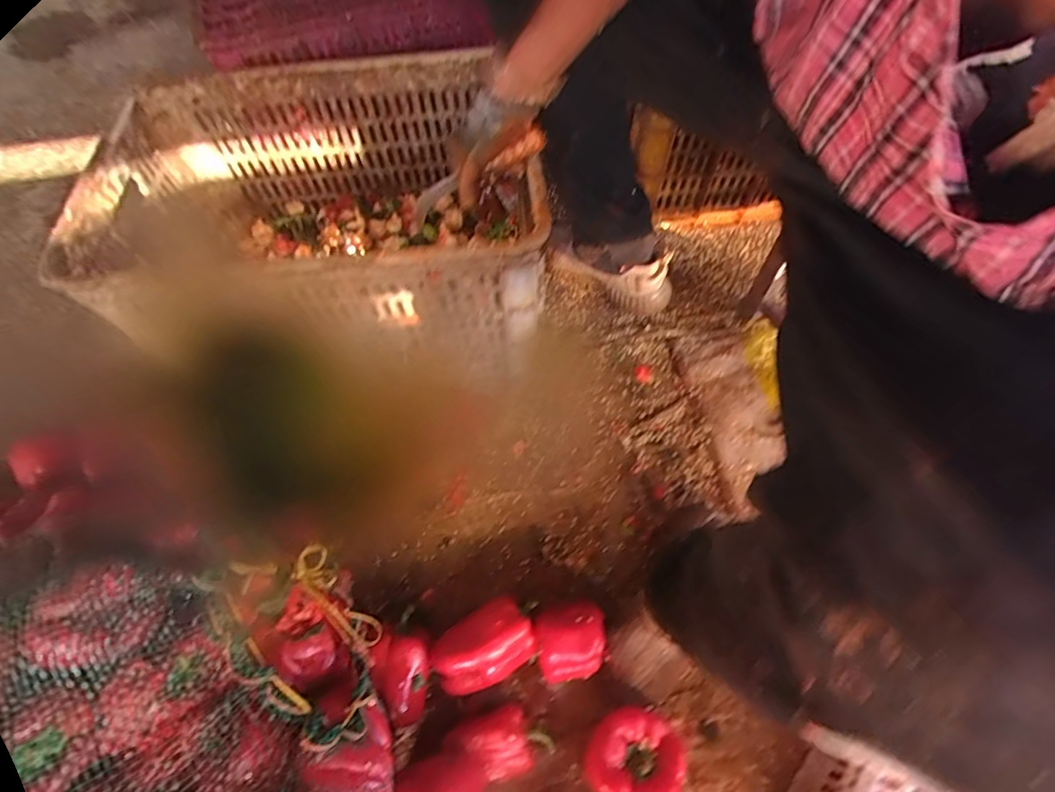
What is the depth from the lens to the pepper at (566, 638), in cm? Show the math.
Edge pixels: (569, 603), (569, 681)
Physical span across the view ~ 9.0 cm
Apparent span = 681 - 603 = 78 px
Focal length ~ 480 px
Depth = focal length * physical span / apparent span = 480 * 9.0 / 78 = 55.4 cm
